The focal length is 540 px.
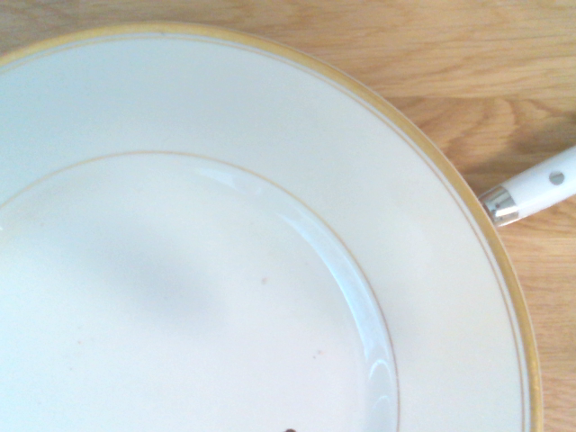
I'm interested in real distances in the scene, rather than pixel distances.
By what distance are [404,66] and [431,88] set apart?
0.043 feet

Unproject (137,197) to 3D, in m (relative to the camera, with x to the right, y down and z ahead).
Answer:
(-0.056, -0.005, 0.203)

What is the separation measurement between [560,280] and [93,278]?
0.17 metres

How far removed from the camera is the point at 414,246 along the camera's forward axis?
0.18 metres

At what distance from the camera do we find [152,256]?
20.5cm

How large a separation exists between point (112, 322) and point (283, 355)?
6.4 centimetres

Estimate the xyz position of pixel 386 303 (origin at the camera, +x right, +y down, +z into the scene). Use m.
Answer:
(0.033, 0.032, 0.187)

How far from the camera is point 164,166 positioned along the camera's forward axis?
0.656ft

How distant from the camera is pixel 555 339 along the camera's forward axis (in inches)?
7.75

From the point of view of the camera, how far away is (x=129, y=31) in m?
0.19

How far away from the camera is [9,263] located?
0.20 m

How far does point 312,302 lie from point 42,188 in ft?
0.36

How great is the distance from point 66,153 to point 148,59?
0.05m

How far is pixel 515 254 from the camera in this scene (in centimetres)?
19.9

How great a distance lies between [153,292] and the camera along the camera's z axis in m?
0.20

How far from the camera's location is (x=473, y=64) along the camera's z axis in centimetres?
20.4

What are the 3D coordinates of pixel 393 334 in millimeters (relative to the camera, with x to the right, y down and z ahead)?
(36, 42, 187)

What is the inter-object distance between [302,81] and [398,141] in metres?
0.04
